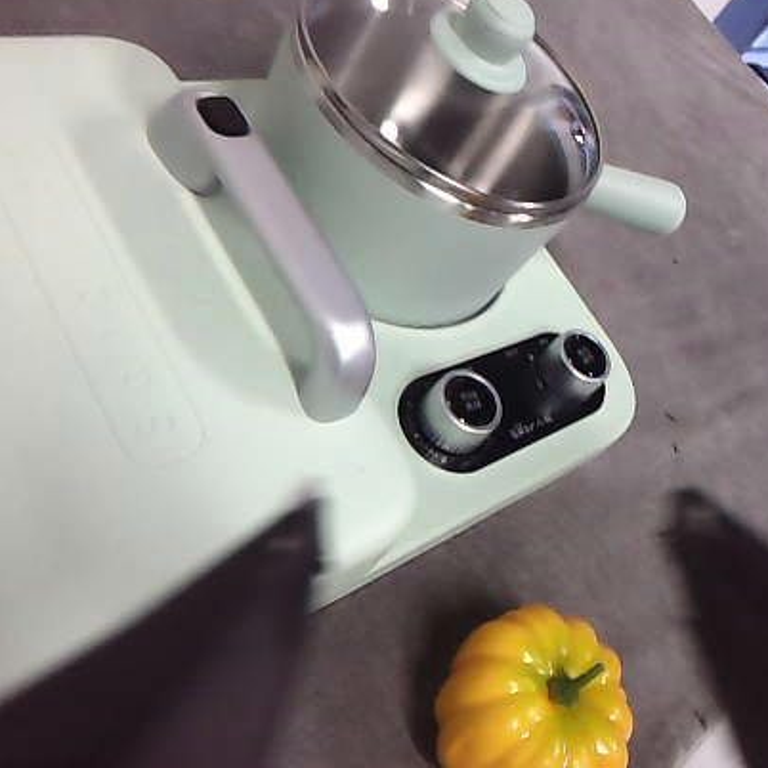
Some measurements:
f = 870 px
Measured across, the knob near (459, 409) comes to 3.8 centimeters.
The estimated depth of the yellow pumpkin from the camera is 33.7 centimeters.
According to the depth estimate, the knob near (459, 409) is 37.5 centimeters from the camera.
